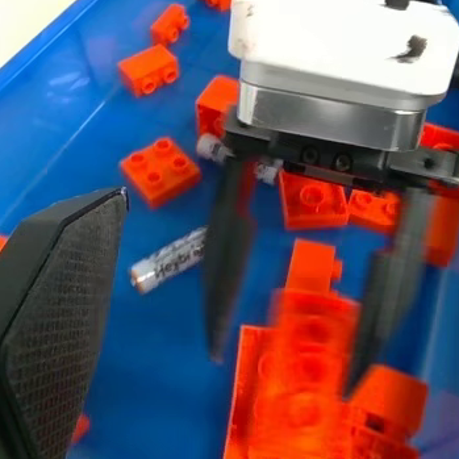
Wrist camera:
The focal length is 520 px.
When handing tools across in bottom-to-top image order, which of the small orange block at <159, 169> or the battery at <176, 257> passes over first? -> the battery
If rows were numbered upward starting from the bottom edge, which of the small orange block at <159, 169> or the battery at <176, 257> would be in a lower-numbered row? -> the battery
